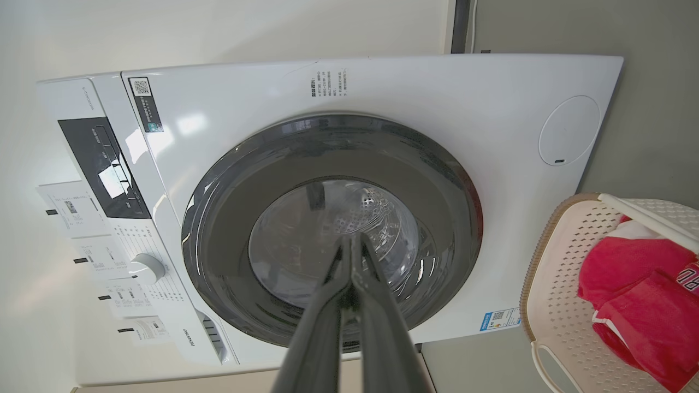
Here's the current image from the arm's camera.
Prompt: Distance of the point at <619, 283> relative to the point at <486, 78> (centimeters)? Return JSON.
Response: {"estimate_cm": 36.5}

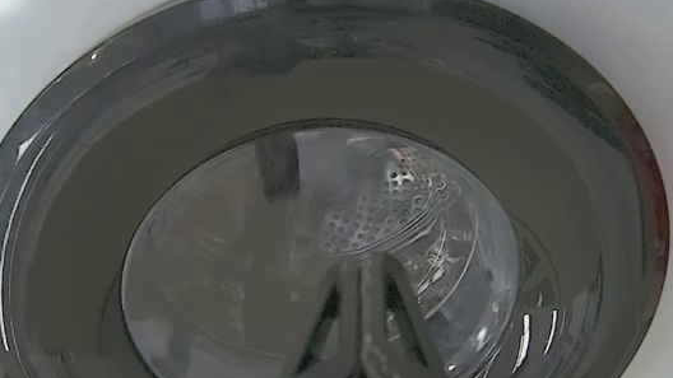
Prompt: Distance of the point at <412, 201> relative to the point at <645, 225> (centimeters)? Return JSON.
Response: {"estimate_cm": 17.2}

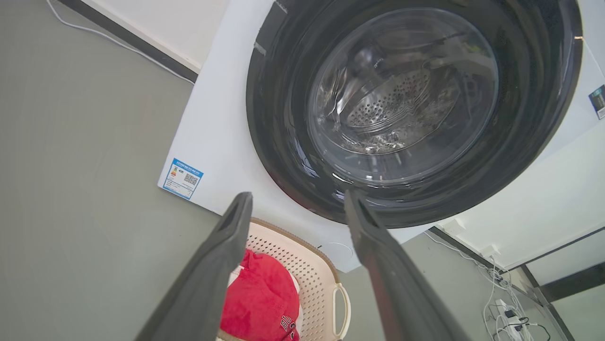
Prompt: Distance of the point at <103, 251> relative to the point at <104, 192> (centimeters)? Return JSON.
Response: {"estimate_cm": 16.2}

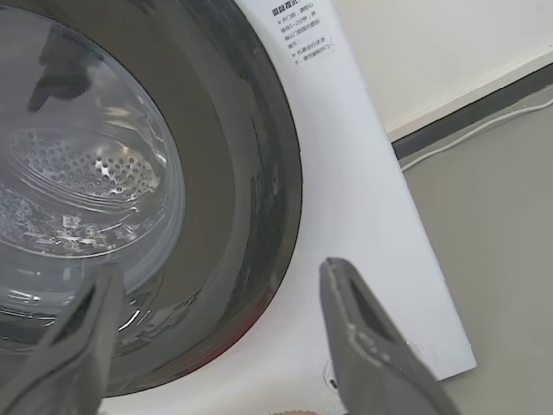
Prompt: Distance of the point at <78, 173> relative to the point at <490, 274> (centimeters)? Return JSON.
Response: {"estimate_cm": 61.3}

